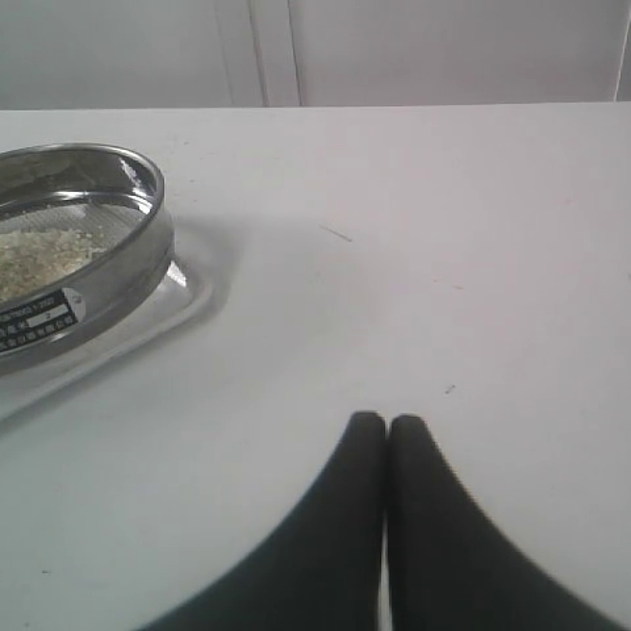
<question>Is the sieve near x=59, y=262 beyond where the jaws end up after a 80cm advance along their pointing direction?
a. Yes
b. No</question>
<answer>b. No</answer>
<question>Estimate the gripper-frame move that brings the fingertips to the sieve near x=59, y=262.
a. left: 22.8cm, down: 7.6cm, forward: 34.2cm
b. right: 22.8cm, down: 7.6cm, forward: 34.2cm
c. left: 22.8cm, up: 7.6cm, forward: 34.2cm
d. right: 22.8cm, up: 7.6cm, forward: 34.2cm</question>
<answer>a. left: 22.8cm, down: 7.6cm, forward: 34.2cm</answer>
